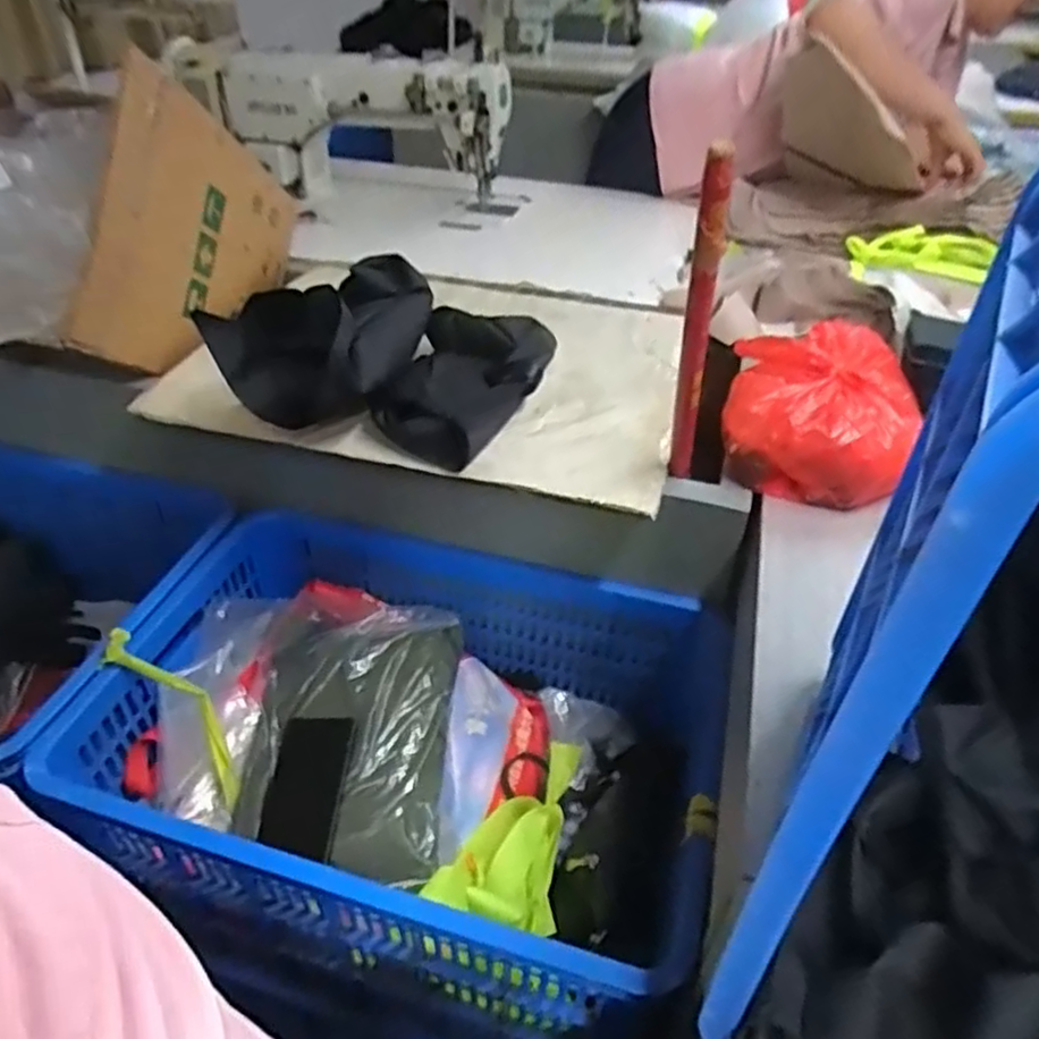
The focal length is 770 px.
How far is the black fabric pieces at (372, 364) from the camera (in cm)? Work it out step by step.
Edge pixels: (194, 310), (528, 397)
True size ≈ 38.4 cm
Apparent size = √((528 − 194)² + (397 − 310)²) = 345 px
Distance = focal length × true size ÷ apparent size = 770 × 38.4 ÷ 345 = 85.7 cm
